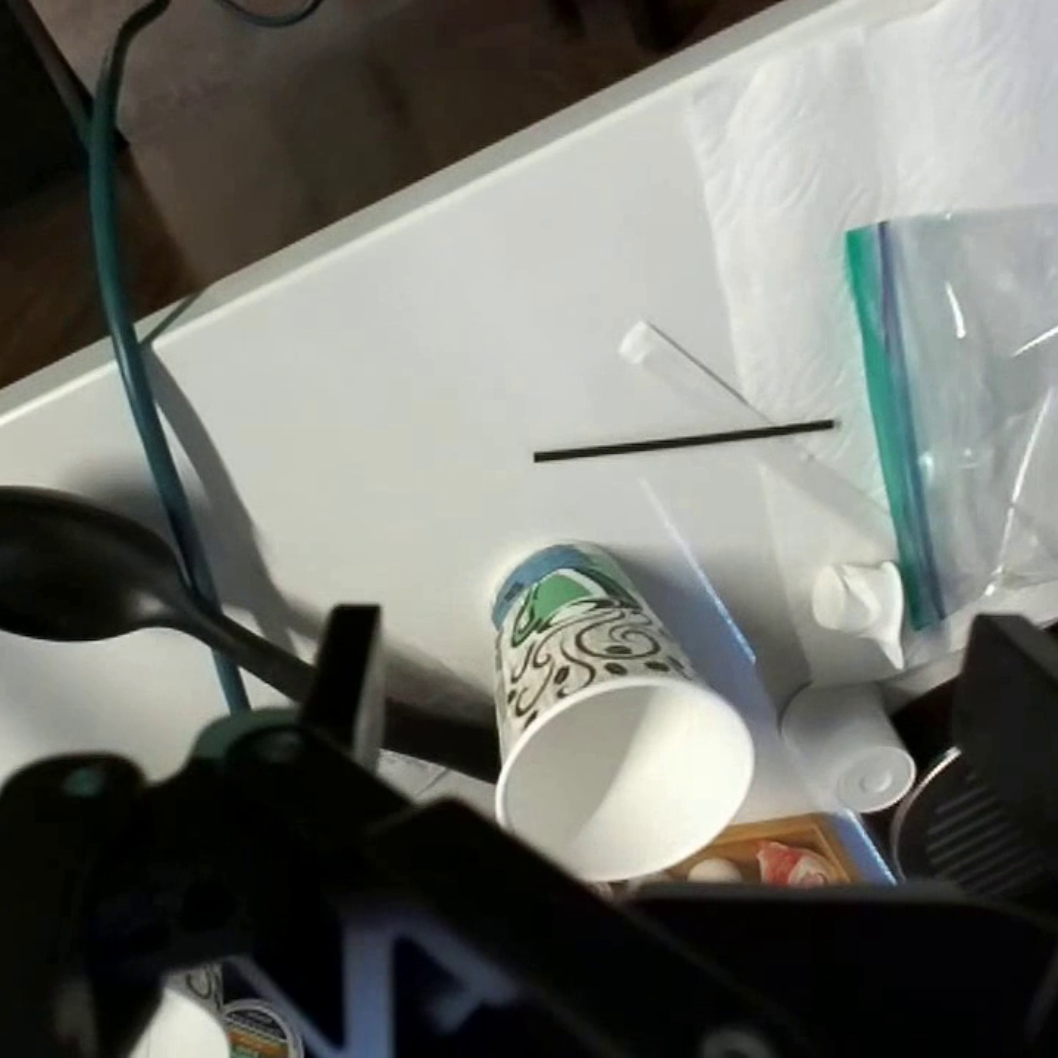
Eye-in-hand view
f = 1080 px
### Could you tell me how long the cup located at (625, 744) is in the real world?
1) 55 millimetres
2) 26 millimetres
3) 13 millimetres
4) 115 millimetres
4

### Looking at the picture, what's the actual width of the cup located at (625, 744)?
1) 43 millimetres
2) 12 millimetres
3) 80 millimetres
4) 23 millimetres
3

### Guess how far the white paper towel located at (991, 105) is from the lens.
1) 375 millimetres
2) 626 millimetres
1

